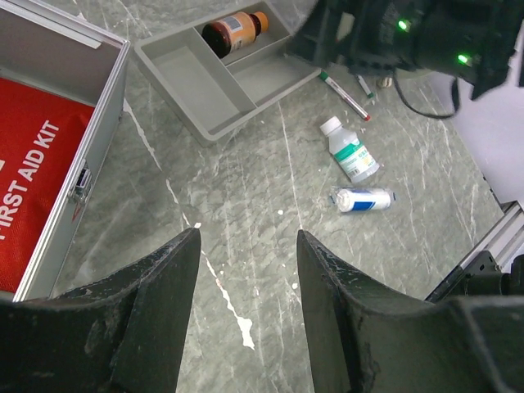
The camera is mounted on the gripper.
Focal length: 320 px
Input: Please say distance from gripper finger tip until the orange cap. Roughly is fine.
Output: 417 mm.
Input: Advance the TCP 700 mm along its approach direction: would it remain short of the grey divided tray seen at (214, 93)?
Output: Nope.
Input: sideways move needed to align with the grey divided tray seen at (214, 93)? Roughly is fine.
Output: Left by 68 mm.
